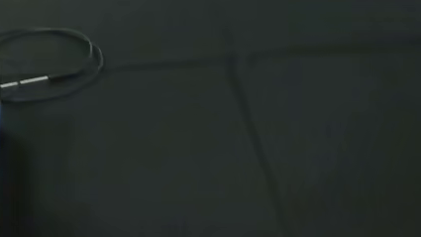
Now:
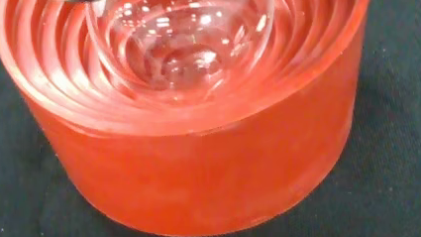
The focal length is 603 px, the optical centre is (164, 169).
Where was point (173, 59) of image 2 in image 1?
out of view
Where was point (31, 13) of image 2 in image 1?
out of view
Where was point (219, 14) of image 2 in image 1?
out of view
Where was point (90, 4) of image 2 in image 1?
out of view
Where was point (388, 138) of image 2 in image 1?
out of view
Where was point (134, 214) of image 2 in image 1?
out of view
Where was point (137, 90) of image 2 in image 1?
out of view
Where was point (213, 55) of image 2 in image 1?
out of view
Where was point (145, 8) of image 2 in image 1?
out of view
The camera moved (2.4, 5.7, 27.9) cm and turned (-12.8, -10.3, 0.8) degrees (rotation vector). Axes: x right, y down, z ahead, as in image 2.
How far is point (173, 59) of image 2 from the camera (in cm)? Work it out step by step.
Same point in image 1: out of view, so can't triangulate
Estimated depth ≈ 15.8 cm
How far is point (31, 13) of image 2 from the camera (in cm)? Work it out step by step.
Same point in image 1: out of view, so can't triangulate
Estimated depth ≈ 16.0 cm
